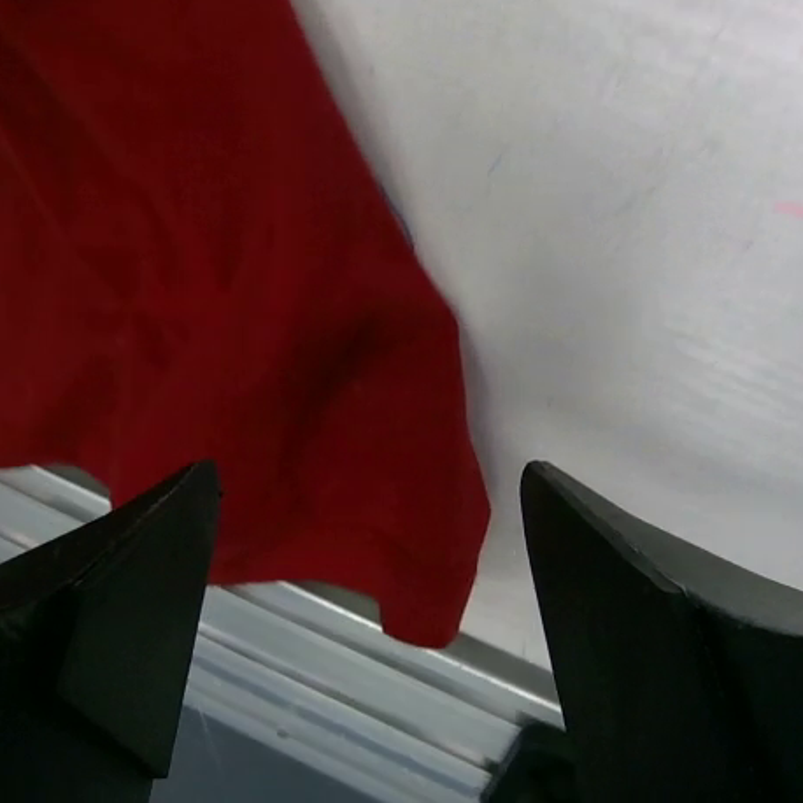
1. What lateral offset do the fingertips have to make up to be aligned with the red cloth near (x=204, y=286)? Tell me briefly.
It comes to 0.053m to the left.
2. Is the gripper going to be short of the red cloth even after moving 0.035m in the direction it points?
yes
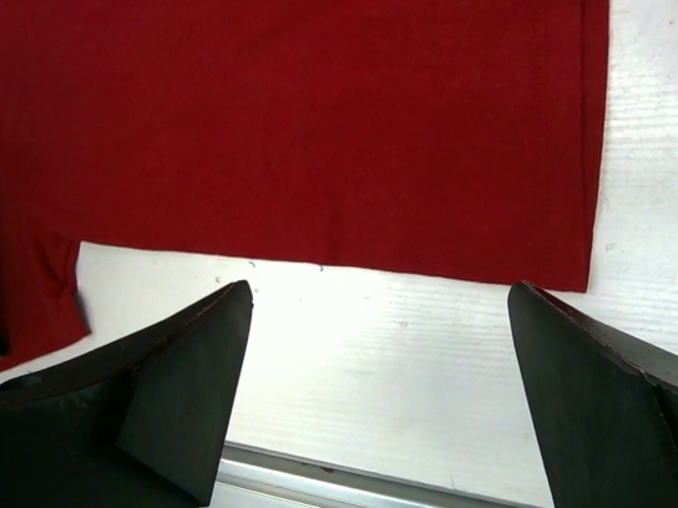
3. What lateral offset do the fingertips have to make up to be aligned with the red cloth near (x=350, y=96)? Tell me briefly.
It comes to 0.019m to the left.
4. Is the gripper going to be short of the red cloth even after moving 0.07m in the direction it points?
yes
